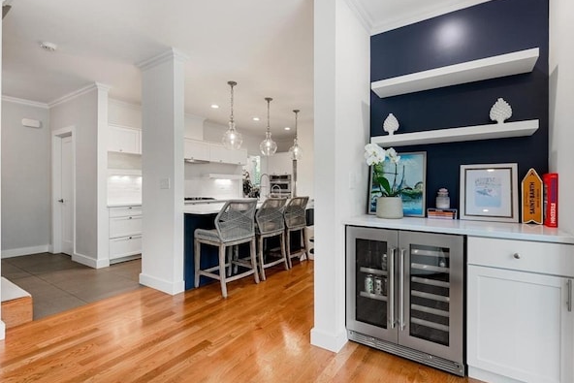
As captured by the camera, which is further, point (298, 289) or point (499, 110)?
point (298, 289)

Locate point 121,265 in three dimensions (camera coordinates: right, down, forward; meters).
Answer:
(-2.42, 1.08, 4.44)

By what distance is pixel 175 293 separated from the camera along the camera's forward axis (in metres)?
3.17

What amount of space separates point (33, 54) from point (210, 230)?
8.79 ft

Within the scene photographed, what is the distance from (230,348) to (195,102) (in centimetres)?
410

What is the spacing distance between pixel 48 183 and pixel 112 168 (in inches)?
50.5

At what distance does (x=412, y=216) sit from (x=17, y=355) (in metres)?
2.97

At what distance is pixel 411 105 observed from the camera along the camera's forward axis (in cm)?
240

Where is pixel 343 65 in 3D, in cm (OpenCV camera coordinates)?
(42, -92, 214)

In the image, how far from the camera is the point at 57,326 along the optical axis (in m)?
2.50

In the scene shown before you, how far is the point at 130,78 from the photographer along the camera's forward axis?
3934 mm

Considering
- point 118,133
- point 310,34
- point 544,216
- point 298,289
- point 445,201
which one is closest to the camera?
point 544,216

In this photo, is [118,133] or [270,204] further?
[118,133]

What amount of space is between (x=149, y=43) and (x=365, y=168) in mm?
2450

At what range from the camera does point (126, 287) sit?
136 inches

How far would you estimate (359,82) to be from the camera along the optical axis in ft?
7.82

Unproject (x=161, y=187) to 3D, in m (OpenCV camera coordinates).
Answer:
(-1.38, -0.04, 3.29)

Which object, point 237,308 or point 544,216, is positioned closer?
point 544,216

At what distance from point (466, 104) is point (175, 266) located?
3.09 metres

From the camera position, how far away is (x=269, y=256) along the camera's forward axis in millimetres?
4455

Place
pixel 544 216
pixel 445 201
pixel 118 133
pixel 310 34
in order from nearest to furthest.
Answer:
pixel 544 216, pixel 445 201, pixel 310 34, pixel 118 133

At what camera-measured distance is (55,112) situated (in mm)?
5037

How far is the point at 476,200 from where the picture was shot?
2.10 m
